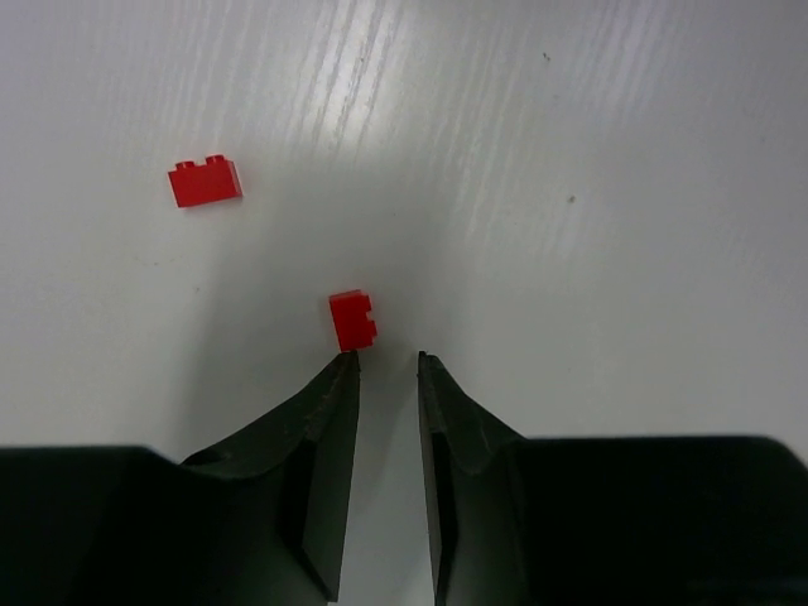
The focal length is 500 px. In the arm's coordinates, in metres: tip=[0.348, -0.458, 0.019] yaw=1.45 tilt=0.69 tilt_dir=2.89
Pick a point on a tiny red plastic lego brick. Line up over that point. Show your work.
Tiny red plastic lego brick: pixel (211, 182)
Spot straight below the gripper: (385, 363)
Gap right in the image ≈ -0.045 m
Gap up in the image ≈ 0.053 m
Image right, in the arm's axes = (cos(yaw), sin(yaw)) = (cos(1.45), sin(1.45)) = (0.121, 0.993)
Image up, in the arm's axes = (-sin(yaw), cos(yaw)) = (-0.993, 0.121)
Move = gap right × image right + gap up × image up = -0.045 × (0.121, 0.993) + 0.053 × (-0.993, 0.121) = (-0.058, -0.038) m
New position = tip + move = (0.348, -0.458) + (-0.058, -0.038) = (0.290, -0.496) m
Length of the move = √((-0.058)² + (-0.038)²) = 0.069 m
Lined up already (within 0.02 m)? 0.069 ≥ 0.02, so no
